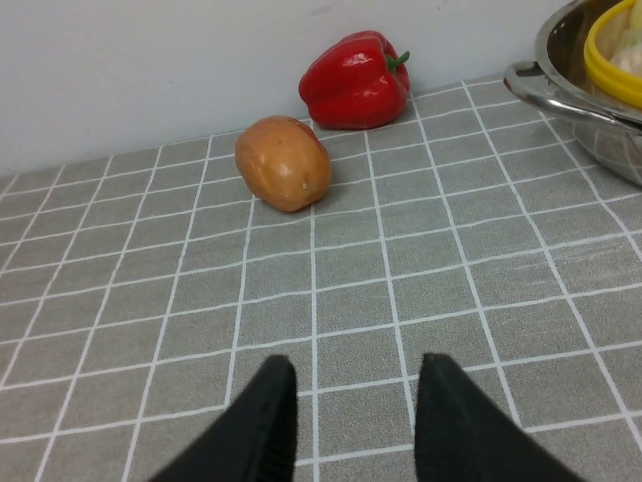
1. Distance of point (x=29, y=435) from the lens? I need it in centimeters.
31.6 centimeters, roughly.
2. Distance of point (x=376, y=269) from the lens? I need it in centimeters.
36.1 centimeters, roughly.
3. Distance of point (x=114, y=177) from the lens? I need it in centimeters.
52.3 centimeters, roughly.
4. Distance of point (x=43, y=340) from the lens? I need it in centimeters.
37.4 centimeters, roughly.
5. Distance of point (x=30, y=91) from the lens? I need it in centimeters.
52.0 centimeters, roughly.
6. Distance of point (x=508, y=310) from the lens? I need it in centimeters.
31.5 centimeters, roughly.
